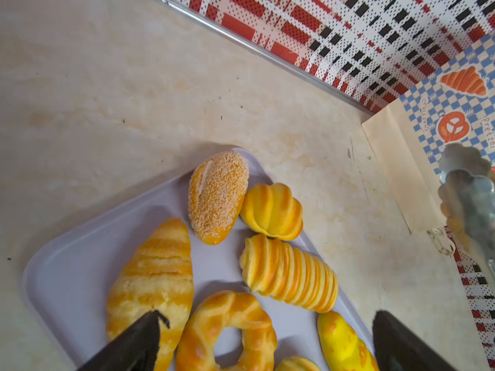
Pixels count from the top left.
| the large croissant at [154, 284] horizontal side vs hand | Left |
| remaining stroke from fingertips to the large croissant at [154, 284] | 75mm |
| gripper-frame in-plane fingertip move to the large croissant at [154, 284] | 91mm left / 56mm down |
